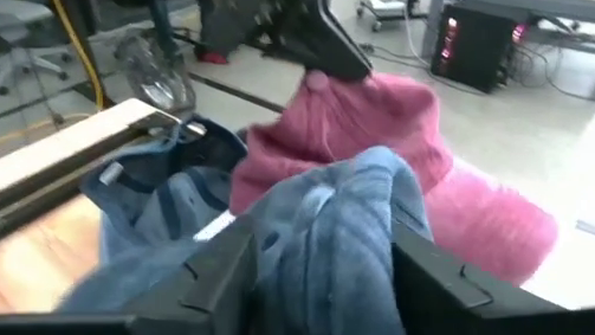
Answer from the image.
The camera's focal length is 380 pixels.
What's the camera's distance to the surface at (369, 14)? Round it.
143 inches
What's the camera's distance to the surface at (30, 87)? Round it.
104 inches
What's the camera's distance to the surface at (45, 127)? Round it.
88 inches
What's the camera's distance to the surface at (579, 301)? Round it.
52 inches
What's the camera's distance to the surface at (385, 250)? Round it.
3 inches
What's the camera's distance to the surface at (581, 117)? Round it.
90 inches
